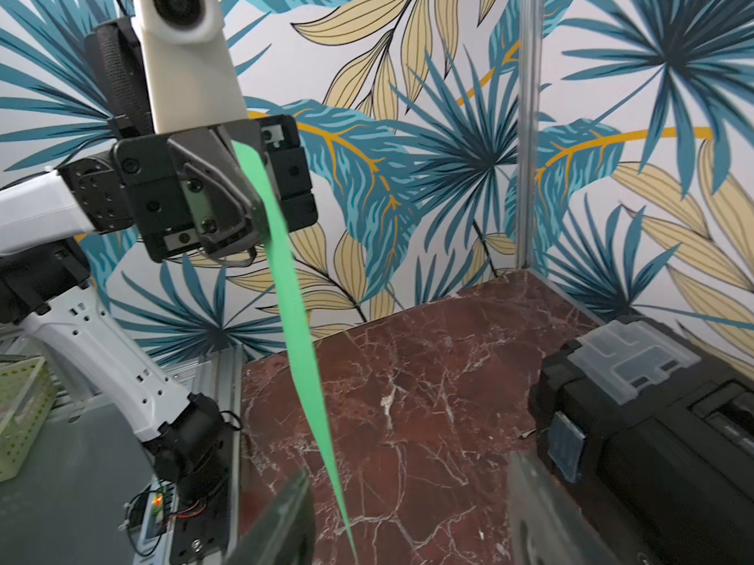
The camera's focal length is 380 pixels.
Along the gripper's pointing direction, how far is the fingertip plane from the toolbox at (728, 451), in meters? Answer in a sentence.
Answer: For the fingertips to be even with the toolbox at (728, 451), the arm must advance 0.184 m.
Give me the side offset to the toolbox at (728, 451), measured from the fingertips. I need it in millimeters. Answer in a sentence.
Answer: Compared with the fingertips, the toolbox at (728, 451) sits off to the side by 298 mm to the right.
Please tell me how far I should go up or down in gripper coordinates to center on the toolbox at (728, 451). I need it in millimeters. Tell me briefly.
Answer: It's 225 mm down in the gripper's frame.
